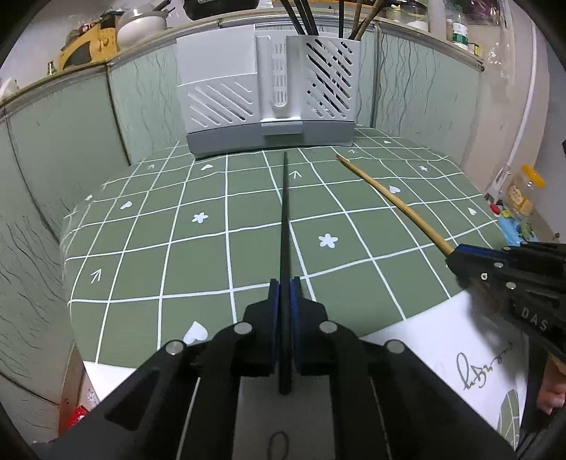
(1) Which object lies further away from the lens, the green checked cloth at (212,247) or the white utensil rack at (268,95)?
Solution: white utensil rack
(2) Now determine: the spot at pixel (342,172) or the spot at pixel (226,206), which is farther from the camera?
Solution: spot at pixel (342,172)
(3) Seen from the camera, which is farther off, the spot at pixel (171,380) or the spot at pixel (377,326)?
Solution: spot at pixel (377,326)
(4) Identify the one closer to the camera: the spot at pixel (409,316) or the spot at pixel (261,141).
Solution: spot at pixel (409,316)
(5) Find the distance between the spot at pixel (241,56) and the camera. Use cm.
Solution: 20.2
